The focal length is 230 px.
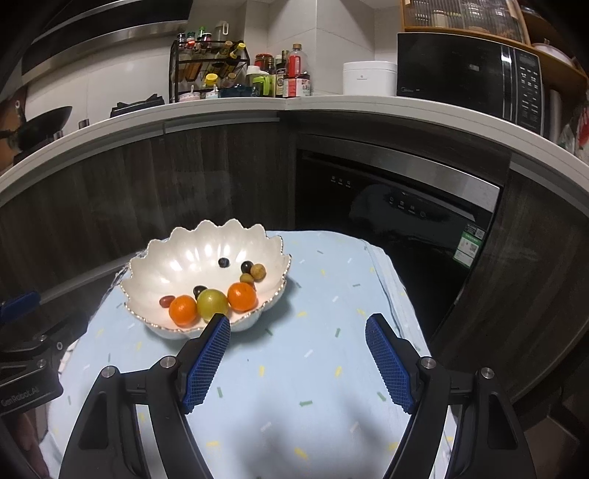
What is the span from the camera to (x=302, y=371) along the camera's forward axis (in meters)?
0.256

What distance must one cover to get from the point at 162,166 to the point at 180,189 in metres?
0.088

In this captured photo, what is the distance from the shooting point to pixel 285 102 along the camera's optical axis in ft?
1.936

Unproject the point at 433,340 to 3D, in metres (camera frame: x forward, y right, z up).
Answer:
(0.473, 0.349, -0.221)

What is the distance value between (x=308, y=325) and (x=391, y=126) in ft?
1.401

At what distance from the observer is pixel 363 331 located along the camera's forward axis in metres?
0.306

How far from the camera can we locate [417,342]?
278mm

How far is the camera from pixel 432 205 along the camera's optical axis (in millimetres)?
395

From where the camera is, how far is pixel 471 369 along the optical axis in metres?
0.383

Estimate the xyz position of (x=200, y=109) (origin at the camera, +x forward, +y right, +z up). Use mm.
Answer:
(461, -249, 371)

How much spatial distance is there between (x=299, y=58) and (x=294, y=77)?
8.3cm

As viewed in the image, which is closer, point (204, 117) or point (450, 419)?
point (450, 419)

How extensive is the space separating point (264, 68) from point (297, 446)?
117.0cm

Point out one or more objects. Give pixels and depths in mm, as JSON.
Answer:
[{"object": "black dishwasher", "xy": [397, 206], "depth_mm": 469}]

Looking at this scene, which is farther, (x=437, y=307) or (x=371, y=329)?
(x=437, y=307)

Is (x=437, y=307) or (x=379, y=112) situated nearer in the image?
(x=379, y=112)

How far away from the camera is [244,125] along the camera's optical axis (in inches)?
22.73

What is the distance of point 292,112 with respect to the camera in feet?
2.044
